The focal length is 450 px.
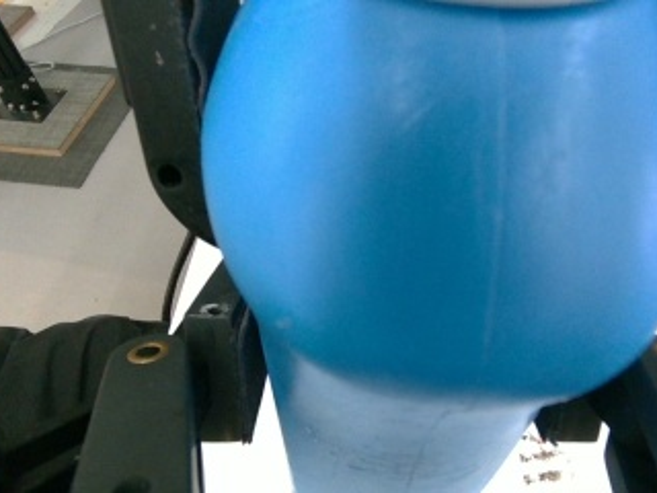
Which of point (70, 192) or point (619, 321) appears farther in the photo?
point (70, 192)

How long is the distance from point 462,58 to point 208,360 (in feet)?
0.19

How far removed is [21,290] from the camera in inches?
43.56

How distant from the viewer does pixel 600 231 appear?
0.04m

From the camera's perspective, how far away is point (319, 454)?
0.08 m

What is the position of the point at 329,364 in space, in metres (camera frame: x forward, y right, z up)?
(0.053, 0.000, -0.014)

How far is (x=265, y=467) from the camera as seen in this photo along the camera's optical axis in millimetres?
251

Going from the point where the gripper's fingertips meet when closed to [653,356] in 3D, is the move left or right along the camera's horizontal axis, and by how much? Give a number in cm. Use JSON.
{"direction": "right", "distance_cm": 3.8}

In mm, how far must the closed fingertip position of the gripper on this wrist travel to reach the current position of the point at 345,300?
64

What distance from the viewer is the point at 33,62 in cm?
168.6

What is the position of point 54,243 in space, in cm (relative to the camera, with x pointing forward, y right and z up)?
(119.2, -72.3, 0.8)

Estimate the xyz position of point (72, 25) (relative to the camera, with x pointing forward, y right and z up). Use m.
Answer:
(1.873, -1.064, 0.921)

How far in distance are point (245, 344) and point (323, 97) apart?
47 mm

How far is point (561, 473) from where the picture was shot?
24.9 centimetres

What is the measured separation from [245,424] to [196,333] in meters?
0.02

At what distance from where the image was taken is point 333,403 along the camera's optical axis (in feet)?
0.21

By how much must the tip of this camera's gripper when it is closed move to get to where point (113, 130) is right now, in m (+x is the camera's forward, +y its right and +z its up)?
(1.359, -0.712, 0.386)

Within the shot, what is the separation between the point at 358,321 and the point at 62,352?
1.309 feet

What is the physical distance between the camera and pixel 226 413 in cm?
7.5

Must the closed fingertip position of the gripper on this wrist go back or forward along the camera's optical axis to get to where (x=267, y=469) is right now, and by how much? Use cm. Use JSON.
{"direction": "forward", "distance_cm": 13.9}

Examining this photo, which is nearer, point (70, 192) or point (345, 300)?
point (345, 300)

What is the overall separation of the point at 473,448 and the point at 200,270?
287 mm

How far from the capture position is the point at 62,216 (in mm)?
1247

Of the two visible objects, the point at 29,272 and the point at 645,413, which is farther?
the point at 29,272

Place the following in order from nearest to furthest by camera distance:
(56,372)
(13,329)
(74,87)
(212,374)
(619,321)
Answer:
(619,321) → (212,374) → (56,372) → (13,329) → (74,87)

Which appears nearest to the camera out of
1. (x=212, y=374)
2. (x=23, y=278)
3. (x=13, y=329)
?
(x=212, y=374)
